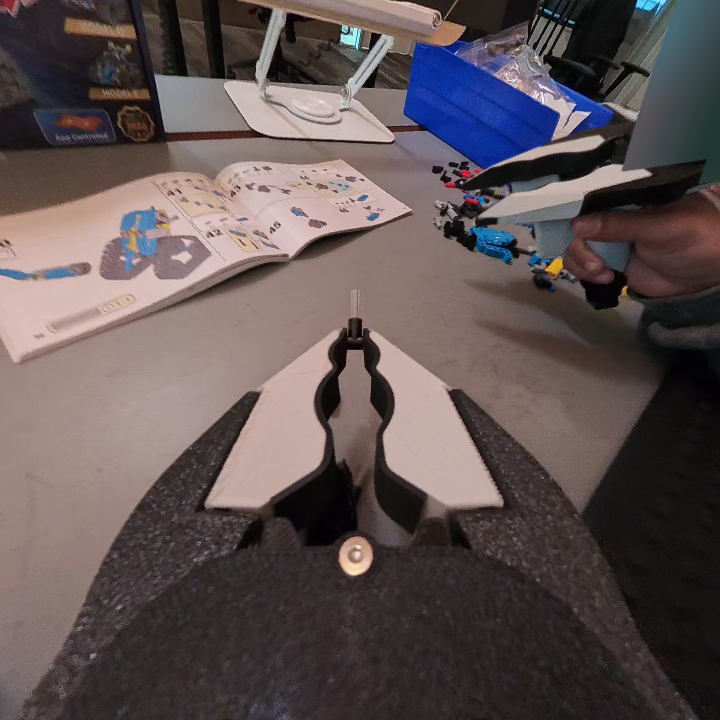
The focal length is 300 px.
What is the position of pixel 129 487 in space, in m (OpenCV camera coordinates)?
(-0.114, 0.063, 0.149)

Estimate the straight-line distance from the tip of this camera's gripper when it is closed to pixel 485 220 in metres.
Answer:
0.14

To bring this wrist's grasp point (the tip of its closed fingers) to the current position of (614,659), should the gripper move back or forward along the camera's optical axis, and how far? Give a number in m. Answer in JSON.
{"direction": "back", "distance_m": 0.112}

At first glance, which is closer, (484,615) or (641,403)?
(484,615)

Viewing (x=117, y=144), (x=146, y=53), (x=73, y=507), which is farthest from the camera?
(x=117, y=144)

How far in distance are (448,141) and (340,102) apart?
19.3 cm

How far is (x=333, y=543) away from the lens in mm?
156

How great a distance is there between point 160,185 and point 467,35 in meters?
1.26

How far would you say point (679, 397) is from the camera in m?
0.26

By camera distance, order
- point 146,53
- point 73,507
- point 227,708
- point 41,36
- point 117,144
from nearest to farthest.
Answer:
1. point 227,708
2. point 73,507
3. point 41,36
4. point 146,53
5. point 117,144

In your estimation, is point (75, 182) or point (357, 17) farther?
point (357, 17)

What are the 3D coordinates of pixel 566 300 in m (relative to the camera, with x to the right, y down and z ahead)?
(0.230, -0.067, 0.336)

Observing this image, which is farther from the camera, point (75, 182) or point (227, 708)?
point (75, 182)

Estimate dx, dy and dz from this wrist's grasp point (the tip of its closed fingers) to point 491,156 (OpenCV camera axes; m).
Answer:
(0.208, -0.308, 0.326)

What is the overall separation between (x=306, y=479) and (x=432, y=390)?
47mm

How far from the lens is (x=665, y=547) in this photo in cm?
17.5

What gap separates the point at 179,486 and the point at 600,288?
0.35 metres

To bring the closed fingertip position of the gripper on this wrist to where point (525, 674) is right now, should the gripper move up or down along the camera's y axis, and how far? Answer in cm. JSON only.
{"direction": "down", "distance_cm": 5.6}

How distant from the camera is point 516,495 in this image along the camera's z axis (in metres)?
0.07

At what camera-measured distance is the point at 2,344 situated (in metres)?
0.17

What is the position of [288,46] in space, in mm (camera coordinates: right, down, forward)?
(-509, -2247, 2164)

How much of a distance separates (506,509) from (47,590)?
18.1 cm

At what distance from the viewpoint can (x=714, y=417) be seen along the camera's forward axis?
24.9 centimetres

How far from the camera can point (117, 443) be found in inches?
6.25

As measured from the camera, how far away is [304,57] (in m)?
2.29

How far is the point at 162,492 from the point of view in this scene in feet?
0.21

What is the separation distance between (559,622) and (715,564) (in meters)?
0.23
